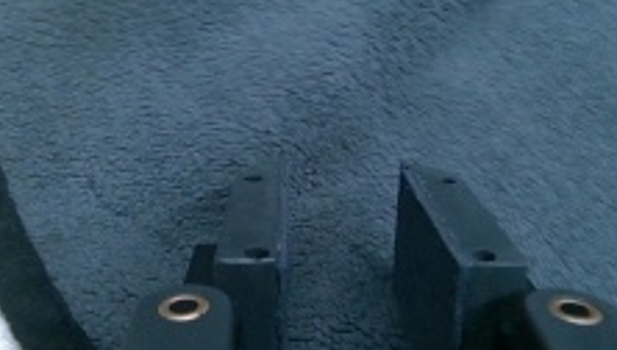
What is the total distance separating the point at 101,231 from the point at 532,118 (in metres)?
0.099

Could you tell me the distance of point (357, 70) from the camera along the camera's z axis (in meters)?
0.131

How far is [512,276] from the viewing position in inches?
2.99

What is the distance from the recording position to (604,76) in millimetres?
157

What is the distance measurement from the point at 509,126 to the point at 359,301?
0.203ft

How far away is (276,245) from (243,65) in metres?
0.056

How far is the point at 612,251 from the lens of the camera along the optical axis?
0.404ft

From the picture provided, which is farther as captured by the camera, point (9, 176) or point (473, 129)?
point (473, 129)

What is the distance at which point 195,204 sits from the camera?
4.04 inches

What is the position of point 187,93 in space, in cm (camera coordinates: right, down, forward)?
(-2.3, -1.6, 11.6)

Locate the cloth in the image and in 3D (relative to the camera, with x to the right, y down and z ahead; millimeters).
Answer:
[421,56], at (26, -28, 142)

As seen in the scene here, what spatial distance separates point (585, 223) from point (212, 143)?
0.078m

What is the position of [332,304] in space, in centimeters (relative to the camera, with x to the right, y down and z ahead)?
(0.4, 2.1, 9.8)

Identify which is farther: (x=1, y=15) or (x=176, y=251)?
(x=1, y=15)

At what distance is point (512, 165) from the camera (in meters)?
0.131

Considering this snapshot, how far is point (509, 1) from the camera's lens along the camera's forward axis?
16.6cm

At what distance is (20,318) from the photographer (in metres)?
0.098

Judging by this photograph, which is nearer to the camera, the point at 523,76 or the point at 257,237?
the point at 257,237
